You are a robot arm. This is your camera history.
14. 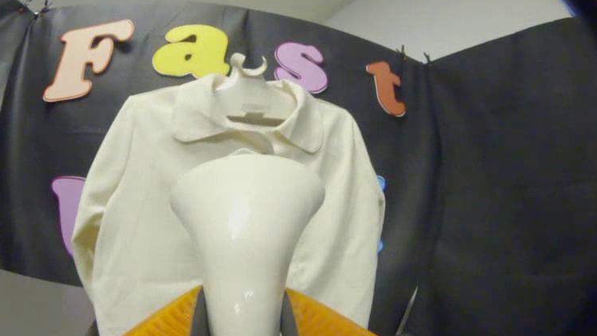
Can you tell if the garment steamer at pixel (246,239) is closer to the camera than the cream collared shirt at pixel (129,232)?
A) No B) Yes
B
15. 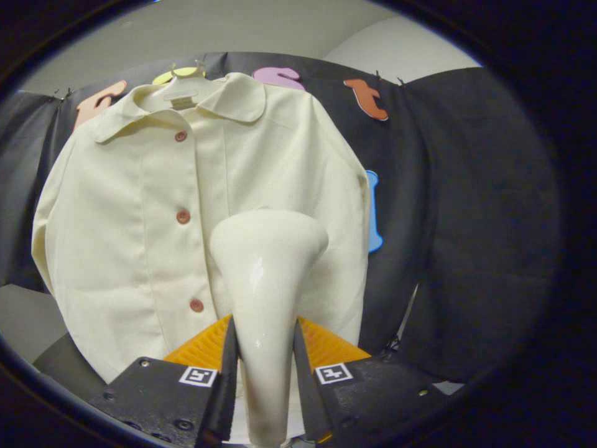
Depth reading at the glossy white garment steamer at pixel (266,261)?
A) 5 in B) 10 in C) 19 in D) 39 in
A
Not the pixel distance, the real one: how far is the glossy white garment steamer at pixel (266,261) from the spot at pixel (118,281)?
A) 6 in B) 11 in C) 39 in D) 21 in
A
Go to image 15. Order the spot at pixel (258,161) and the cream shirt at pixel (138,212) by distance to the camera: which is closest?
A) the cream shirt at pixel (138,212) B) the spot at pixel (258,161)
A
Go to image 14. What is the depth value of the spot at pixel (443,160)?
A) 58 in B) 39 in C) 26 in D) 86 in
B
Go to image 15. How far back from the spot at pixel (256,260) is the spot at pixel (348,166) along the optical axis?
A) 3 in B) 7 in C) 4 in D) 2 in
C
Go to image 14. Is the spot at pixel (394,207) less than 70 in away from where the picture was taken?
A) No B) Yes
B
